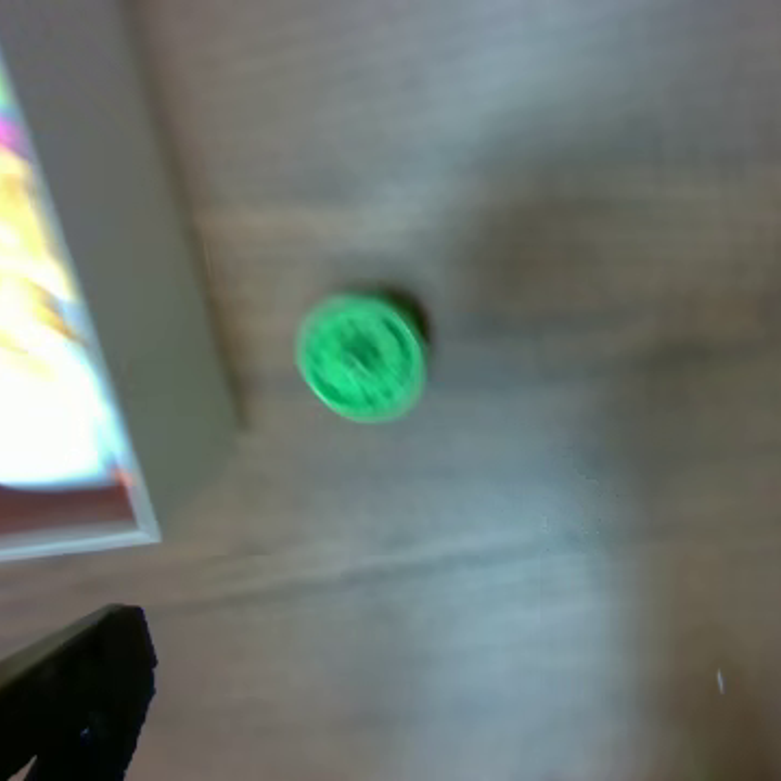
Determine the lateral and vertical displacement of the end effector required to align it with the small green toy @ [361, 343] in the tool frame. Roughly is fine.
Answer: Move 5 cm left and 3 cm down.
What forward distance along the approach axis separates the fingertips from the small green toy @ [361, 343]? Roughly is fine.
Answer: 20 cm or so.
